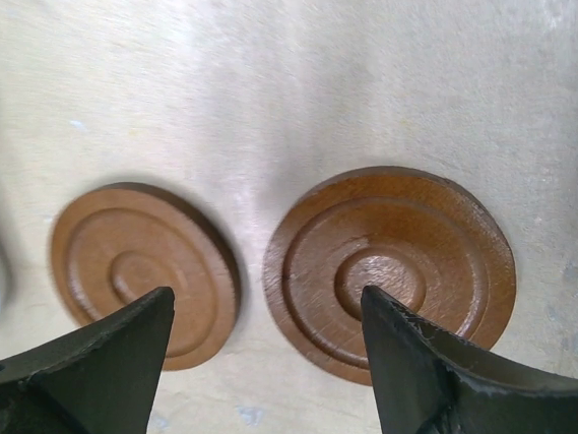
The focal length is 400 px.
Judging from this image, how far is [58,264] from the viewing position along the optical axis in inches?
8.45

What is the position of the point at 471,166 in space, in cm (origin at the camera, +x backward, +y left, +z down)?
(-15.8, -7.3, -2.0)

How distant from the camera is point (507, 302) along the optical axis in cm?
16.3

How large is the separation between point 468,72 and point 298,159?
0.074 meters

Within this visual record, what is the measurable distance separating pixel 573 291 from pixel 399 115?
0.105 metres

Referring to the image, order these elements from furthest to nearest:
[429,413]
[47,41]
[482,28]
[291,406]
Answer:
[291,406] > [47,41] > [482,28] > [429,413]

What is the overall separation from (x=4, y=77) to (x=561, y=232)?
264mm

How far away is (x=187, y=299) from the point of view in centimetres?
20.5

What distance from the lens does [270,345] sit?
0.213m

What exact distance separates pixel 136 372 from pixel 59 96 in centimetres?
14.8

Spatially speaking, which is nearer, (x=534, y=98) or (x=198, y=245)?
(x=534, y=98)

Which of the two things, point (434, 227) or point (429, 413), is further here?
point (434, 227)

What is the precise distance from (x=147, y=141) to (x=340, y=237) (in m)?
0.101

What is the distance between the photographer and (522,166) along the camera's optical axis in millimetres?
154

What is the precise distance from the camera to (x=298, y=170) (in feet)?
0.577

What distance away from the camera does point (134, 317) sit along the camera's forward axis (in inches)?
4.29

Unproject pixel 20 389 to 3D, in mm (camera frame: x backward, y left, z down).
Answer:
(-62, 43, 28)

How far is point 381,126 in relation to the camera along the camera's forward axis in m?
0.161

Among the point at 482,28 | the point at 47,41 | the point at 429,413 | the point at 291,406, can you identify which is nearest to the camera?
the point at 429,413

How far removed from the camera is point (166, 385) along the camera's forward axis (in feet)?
0.801

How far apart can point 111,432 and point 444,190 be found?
0.136 m

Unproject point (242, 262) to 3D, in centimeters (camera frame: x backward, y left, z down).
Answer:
(-19.9, 2.4, 2.3)

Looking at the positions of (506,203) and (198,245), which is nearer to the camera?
(506,203)
